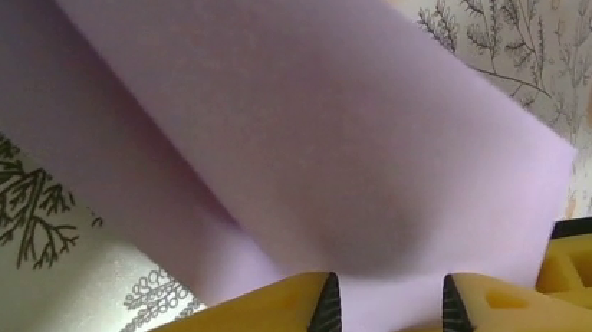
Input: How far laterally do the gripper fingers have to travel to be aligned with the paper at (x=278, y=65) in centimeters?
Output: Left: 1.8 centimetres
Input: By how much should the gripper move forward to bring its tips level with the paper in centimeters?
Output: 1.1 centimetres
